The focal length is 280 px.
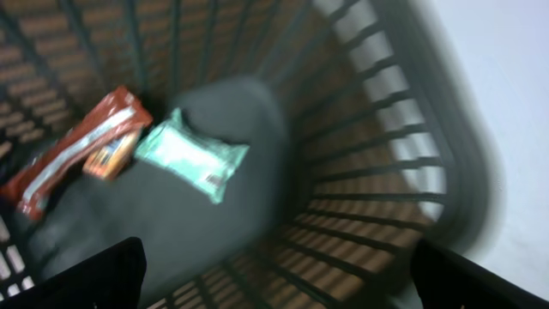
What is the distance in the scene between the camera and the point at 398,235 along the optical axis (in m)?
0.259

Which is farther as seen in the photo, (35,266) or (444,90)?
(35,266)

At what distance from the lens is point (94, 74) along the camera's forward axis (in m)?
0.254

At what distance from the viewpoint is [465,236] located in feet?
0.741

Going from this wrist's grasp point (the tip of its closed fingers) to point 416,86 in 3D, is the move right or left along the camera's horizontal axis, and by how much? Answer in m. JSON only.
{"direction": "right", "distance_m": 0.121}

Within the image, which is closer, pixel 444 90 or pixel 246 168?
pixel 444 90

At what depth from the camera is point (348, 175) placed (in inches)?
14.12

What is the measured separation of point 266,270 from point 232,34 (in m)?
0.261

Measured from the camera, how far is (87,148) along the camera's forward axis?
0.283m

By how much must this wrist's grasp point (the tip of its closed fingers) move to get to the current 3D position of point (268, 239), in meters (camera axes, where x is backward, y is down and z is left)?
(-0.281, 0.080, 0.011)

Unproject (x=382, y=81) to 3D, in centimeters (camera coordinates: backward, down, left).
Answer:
(-26.4, -7.1, -10.0)

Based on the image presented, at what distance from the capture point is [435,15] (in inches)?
15.71

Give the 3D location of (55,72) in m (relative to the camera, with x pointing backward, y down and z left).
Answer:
(-0.228, -0.069, 0.183)

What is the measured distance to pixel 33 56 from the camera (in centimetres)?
20.2

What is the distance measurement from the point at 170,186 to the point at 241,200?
0.098 m

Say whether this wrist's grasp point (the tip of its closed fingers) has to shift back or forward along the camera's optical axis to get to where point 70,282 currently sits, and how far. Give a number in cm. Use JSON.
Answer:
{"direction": "back", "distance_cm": 3.1}

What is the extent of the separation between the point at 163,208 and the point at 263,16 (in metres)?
0.262

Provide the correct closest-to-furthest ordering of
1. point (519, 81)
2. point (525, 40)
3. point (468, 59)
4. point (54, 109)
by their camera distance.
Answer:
point (54, 109), point (525, 40), point (519, 81), point (468, 59)

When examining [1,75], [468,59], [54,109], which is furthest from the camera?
[468,59]

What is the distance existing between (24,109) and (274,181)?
297 mm

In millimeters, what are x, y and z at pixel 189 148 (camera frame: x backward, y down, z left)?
(-351, -9, 110)

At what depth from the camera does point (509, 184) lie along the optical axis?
1.366 feet

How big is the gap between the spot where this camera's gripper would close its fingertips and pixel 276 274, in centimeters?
21.4

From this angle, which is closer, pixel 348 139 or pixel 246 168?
pixel 348 139

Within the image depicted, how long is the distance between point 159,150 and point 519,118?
18.68 inches

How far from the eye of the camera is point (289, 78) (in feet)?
1.250

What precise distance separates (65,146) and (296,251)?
0.269 m
